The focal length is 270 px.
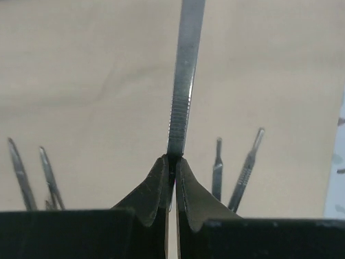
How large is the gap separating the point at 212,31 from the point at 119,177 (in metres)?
0.18

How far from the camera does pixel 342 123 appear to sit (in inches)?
10.08

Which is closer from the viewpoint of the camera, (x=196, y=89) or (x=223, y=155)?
(x=196, y=89)

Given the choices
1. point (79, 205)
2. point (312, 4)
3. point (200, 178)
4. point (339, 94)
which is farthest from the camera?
point (79, 205)

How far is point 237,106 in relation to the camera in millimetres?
254

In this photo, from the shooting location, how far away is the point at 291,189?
0.951 ft

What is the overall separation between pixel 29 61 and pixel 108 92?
0.249ft

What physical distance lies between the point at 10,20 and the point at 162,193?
0.23m

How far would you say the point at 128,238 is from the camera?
3.8cm

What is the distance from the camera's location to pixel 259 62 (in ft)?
0.77

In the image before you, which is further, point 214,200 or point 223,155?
point 223,155

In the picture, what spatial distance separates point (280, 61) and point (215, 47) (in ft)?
0.19

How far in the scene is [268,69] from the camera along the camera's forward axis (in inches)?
9.37

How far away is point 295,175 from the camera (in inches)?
11.12

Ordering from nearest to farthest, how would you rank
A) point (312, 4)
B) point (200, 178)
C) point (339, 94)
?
point (312, 4) < point (339, 94) < point (200, 178)

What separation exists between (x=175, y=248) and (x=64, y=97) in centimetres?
22.6

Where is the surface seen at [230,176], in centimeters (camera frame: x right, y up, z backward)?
(6.1, -5.1, -28.8)

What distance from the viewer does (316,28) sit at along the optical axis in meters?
0.22

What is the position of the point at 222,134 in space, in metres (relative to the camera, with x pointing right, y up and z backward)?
(0.049, -0.006, -0.268)

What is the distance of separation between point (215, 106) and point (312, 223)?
8.90 inches

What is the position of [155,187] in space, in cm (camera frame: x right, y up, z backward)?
(-0.6, -2.2, -10.0)

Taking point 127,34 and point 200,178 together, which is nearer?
point 127,34

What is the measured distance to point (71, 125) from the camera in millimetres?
273
